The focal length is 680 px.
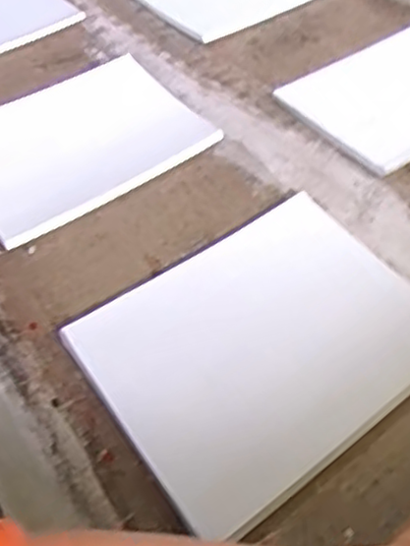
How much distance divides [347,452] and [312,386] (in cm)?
6.5

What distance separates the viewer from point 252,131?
810 millimetres

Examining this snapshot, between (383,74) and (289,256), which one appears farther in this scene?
(383,74)

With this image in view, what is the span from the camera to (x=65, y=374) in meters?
0.619

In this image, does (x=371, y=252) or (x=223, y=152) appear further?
(x=223, y=152)

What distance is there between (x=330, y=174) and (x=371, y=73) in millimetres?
188

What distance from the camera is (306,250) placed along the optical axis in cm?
65.7

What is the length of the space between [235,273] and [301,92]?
0.304m

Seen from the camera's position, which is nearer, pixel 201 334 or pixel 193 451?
pixel 193 451

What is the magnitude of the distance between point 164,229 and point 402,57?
0.403 meters

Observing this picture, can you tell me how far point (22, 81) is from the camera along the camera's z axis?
95.9 centimetres

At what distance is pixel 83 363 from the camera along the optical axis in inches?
24.25

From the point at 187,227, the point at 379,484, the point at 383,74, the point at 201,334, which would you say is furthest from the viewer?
the point at 383,74

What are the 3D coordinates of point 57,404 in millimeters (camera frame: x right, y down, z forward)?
(-121, 107, 602)

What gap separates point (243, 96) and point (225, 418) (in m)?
0.446

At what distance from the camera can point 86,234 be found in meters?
0.722

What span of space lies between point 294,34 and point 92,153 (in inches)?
13.38

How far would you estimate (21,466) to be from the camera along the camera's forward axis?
1.853ft

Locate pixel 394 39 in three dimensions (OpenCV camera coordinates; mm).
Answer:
(259, -318, 873)

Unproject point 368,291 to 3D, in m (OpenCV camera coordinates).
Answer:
(0.152, 0.017, 0.623)

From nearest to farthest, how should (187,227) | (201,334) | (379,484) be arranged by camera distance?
(379,484)
(201,334)
(187,227)

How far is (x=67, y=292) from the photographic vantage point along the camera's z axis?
2.222ft

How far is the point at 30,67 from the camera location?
38.18 inches
